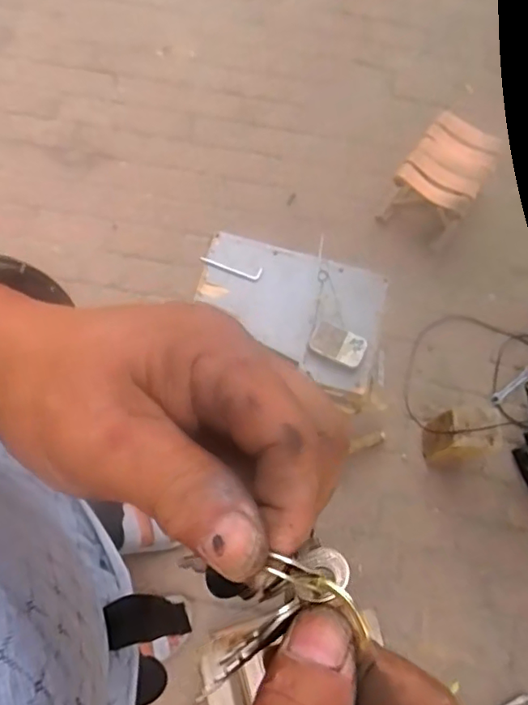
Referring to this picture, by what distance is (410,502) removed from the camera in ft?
4.200

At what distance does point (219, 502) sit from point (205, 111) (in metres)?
1.623

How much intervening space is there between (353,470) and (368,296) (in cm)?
50.6

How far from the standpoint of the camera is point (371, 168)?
1.528 m

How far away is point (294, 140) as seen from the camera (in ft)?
5.206

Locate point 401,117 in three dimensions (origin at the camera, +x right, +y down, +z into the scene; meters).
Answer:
(0.392, -0.672, 1.584)

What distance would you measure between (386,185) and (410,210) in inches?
3.63

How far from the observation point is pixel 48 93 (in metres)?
1.609

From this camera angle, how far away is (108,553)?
0.429 meters

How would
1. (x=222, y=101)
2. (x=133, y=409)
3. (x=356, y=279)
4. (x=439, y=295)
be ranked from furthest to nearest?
(x=222, y=101)
(x=439, y=295)
(x=356, y=279)
(x=133, y=409)

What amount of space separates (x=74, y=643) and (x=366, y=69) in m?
1.757

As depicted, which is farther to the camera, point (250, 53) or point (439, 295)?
point (250, 53)

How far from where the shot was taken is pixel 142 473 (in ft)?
0.541

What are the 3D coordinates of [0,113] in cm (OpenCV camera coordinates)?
(-74.1, -67.1, 155.9)

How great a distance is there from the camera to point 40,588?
0.788 feet

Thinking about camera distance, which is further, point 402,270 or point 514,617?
point 402,270

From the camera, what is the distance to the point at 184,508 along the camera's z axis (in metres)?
0.165

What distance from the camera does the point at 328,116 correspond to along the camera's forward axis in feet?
5.272

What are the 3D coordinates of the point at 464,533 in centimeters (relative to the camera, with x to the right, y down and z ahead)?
(45.6, 41.1, 126.0)

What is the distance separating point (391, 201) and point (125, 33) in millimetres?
950

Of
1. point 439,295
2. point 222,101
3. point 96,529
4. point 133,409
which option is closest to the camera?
point 133,409

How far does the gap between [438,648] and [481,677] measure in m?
0.106

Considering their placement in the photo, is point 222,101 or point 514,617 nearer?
point 514,617
